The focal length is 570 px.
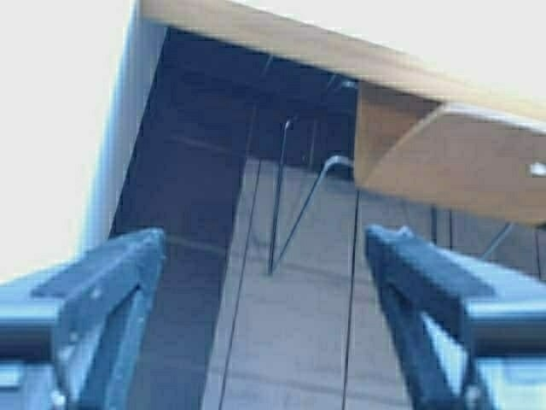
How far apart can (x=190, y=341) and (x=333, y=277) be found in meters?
0.375

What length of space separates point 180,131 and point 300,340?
0.591 m

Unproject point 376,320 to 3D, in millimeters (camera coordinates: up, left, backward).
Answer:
(-240, -247, -1368)

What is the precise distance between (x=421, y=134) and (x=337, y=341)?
68.2 cm

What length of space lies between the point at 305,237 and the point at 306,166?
7.72 inches

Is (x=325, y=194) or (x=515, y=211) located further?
(x=325, y=194)

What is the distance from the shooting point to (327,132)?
1515 millimetres

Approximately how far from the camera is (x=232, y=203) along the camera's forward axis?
1384 mm

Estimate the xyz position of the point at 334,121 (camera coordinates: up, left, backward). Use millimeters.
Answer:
(270, -163, -1534)

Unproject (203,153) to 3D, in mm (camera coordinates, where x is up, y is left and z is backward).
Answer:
(170, 177, -1411)

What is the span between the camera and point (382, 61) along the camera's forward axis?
2.669 feet

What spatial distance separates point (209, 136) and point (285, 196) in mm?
246

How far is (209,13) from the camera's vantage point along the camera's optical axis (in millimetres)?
775

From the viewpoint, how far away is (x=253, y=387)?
1.249 m

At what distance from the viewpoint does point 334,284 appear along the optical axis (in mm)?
1374

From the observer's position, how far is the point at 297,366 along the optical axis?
1.287 metres

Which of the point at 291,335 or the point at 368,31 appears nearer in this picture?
the point at 368,31

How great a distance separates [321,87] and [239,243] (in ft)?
1.705

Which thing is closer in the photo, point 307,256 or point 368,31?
point 368,31

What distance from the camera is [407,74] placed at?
829mm

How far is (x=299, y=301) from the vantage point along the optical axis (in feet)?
4.393
